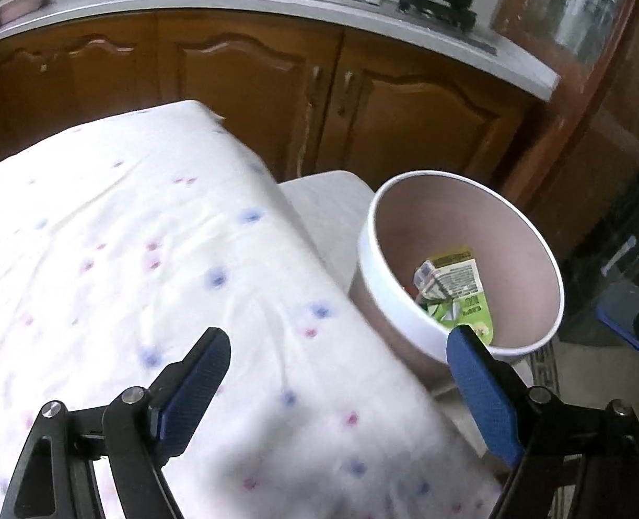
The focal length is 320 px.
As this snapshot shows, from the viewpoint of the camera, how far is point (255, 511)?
131 millimetres

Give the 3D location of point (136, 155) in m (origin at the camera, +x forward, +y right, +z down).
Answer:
(0.278, -0.188, -0.103)

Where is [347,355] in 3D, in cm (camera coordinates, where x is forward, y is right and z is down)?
(19.9, 1.7, 6.1)

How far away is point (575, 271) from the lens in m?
0.850

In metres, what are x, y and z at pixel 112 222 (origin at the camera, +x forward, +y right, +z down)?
(0.229, -0.174, -0.029)

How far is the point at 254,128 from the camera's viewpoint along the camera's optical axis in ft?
2.416

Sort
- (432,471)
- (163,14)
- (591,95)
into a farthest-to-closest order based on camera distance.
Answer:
(163,14) → (591,95) → (432,471)

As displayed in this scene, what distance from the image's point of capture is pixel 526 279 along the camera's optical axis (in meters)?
0.291

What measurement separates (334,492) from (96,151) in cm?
36.9

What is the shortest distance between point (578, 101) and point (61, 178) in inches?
33.16

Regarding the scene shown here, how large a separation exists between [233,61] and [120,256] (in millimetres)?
592

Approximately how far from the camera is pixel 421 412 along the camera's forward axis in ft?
0.593

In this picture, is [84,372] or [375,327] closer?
[84,372]

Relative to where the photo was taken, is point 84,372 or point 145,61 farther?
point 145,61

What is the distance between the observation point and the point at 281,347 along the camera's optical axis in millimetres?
195

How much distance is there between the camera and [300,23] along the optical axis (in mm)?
525

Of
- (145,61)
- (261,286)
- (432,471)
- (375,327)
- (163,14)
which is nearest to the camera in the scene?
(432,471)

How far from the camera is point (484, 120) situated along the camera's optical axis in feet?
2.012

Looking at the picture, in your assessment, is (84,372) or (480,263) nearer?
(84,372)

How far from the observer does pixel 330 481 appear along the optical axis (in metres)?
0.148

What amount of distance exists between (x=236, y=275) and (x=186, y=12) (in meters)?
0.676

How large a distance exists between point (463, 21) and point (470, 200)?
2.113 feet

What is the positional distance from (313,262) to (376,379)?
9.7 centimetres
